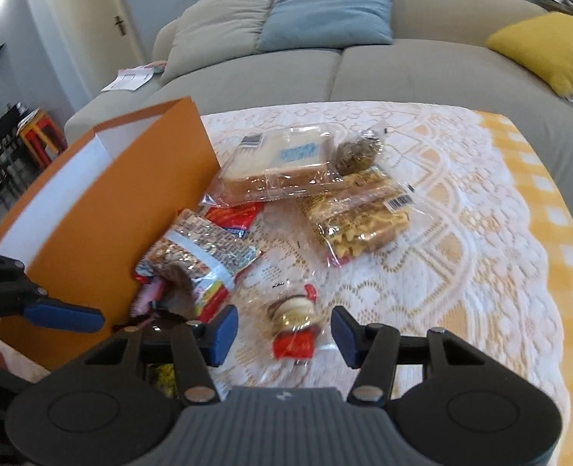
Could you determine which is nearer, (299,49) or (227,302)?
(227,302)

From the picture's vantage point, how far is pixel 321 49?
2.427 feet

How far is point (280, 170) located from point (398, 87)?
38.7cm

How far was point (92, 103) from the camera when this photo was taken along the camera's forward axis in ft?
2.825

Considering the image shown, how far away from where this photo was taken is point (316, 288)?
0.724ft

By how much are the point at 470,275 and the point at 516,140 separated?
27.9cm

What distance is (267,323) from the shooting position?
0.208m

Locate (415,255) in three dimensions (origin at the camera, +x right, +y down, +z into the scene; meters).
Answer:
(0.106, 0.018, 0.220)

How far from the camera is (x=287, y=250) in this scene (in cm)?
25.3

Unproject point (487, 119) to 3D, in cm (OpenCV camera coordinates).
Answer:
(32.3, -18.6, 35.0)

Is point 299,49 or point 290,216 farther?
point 299,49

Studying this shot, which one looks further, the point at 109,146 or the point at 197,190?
the point at 109,146

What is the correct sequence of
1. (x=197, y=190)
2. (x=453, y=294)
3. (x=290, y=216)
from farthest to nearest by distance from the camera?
1. (x=197, y=190)
2. (x=290, y=216)
3. (x=453, y=294)

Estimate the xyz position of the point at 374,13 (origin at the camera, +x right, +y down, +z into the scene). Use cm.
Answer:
(27.3, -69.0, 67.2)

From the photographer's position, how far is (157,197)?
0.821 ft

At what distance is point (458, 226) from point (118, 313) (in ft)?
1.026

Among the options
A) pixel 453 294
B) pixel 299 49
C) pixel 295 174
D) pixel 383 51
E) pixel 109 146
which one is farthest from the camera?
pixel 299 49

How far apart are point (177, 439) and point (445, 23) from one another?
1206 millimetres

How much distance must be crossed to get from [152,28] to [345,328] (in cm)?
184.4

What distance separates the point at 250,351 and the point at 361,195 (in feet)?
0.509

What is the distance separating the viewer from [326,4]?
70.4cm

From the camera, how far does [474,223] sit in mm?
227

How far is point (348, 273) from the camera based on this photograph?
22.1 centimetres
